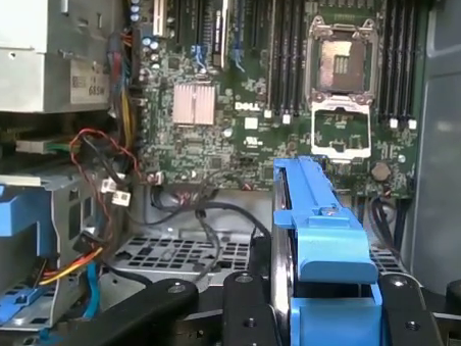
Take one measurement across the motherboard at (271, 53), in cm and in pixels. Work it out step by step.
Actual span ≈ 31.4 cm
Edges: (135, 48), (422, 60)
Span in pixels = √((422 - 135)² + (60 - 48)²) = 287 px
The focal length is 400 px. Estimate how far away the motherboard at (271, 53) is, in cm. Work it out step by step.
Depth = focal length × actual span / span in pixels = 400 × 31.4 / 287 = 43.8 cm
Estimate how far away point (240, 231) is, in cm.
46.0
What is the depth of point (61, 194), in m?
0.321
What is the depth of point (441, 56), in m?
0.406
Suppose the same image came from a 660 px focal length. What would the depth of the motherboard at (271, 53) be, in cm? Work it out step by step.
Depth = focal length × actual span / span in pixels = 660 × 31.4 / 287 = 72.2 cm
